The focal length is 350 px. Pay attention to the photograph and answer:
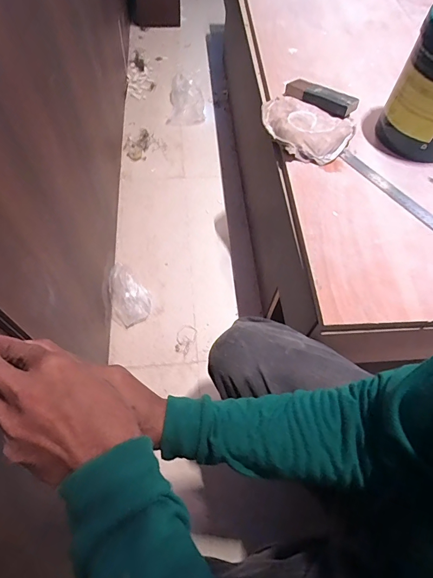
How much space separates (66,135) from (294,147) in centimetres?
41.3

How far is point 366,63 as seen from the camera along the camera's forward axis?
0.814 metres

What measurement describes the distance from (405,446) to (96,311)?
1.987 feet

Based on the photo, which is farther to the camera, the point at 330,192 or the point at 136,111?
the point at 136,111

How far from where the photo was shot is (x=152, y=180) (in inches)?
42.43

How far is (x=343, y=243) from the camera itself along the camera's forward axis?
0.572 metres

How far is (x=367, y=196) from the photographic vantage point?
2.057 ft

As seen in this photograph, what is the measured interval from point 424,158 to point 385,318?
0.368 metres

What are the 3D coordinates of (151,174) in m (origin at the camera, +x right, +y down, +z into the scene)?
(-0.204, -0.359, 1.093)

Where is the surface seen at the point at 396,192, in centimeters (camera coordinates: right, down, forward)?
(32.4, -17.4, 62.8)

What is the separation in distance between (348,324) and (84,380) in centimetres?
37.4

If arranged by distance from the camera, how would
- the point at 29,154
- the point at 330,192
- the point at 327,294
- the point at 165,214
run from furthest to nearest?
the point at 165,214
the point at 330,192
the point at 327,294
the point at 29,154

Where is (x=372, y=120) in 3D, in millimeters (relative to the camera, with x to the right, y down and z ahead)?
(330, -357, 740)

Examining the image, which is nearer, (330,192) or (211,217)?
(330,192)

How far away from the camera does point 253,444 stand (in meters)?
0.353

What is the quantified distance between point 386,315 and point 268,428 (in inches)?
10.29

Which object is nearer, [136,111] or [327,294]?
[327,294]

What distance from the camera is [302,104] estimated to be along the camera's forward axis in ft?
2.406

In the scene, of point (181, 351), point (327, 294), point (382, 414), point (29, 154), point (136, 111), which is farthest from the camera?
point (136, 111)

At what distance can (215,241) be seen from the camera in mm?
999

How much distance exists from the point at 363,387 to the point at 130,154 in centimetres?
103.9

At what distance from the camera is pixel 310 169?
2.179 feet

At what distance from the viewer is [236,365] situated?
1.603 feet
